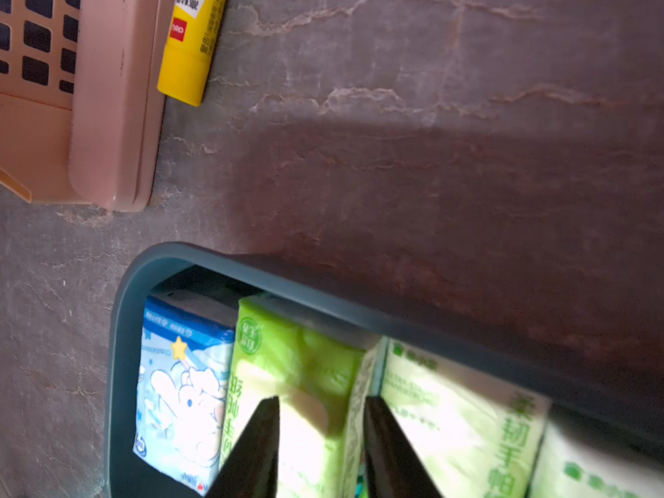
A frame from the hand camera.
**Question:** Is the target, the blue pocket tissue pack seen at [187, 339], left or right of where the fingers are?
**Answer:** left

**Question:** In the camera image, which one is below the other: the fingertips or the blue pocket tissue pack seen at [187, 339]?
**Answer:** the fingertips

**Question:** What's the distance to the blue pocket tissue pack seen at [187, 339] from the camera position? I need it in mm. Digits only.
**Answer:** 129

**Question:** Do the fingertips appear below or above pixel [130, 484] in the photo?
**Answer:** above

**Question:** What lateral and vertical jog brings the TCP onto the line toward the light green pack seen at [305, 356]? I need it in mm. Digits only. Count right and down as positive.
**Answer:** [-4, -12]

